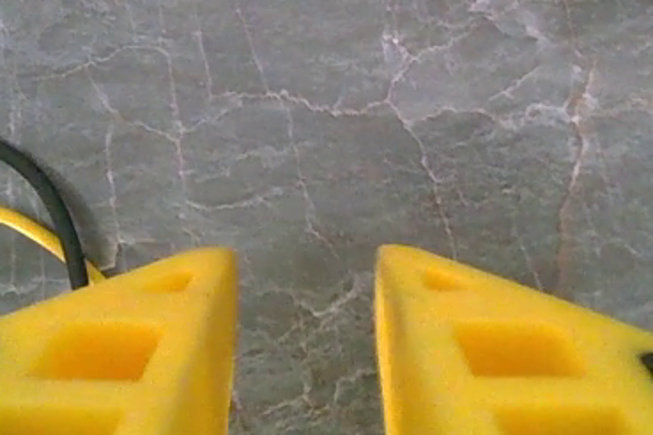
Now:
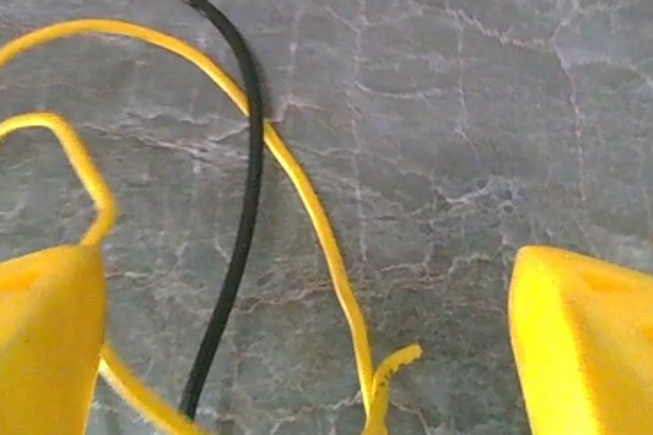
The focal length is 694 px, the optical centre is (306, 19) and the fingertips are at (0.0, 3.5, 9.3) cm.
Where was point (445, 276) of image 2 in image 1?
[331, 406]
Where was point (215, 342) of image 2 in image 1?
out of view
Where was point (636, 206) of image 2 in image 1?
[519, 269]
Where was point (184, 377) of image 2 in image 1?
out of view
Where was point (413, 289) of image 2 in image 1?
[299, 429]
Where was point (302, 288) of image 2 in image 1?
out of view
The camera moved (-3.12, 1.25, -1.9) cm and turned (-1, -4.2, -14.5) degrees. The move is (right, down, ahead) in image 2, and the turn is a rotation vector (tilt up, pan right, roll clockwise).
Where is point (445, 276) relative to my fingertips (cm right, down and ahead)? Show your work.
Same point in image 1: (331, 406)
Lens distortion: small
Without the rotation = (331, 406) rotated by (1, 4.2, 14.5) degrees = (286, 391)
Parallax in x = 286 - 445 = -159 px
Pixels from centre = 286 - 306 = -20 px
Depth = (focal length * move right - pixels from centre * move ahead) / parallax = (694 * (-3.12) - (-20) * (-1.9)) / (-159) = (-2165.28 - 38) / (-159) = -2203.28 / (-159) = 13.9 cm
Right of the camera = (x - centre x) * depth / focal length = (445 - 306) * 13.9 / 694 = 2.8 cm
Down from the camera = (y - centre y) * depth / focal length = (276 - 19) * 13.9 / 694 = 5.1 cm
Offset = (right, down, depth) - fingertips = (2.8, 5.1, 13.9) - (0.0, 3.5, 9.3) = (2.8, 1.6, 4.6) cm
Is that point where the fingertips would close? no
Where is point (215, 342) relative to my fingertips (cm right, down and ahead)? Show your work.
Same point in image 1: out of view, so can't triangulate
Depth ~ 14.1 cm
Right of the camera = (x - centre x) * depth / focal length = (215 - 306) * 14.1 / 694 = -1.8 cm
Down from the camera = (y - centre y) * depth / focal length = (342 - 19) * 14.1 / 694 = 6.6 cm
Offset = (right, down, depth) - fingertips = (-1.8, 6.6, 14.1) - (0.0, 3.5, 9.3) = (-1.8, 3.1, 4.8) cm
Is that point where the fingertips would close? no
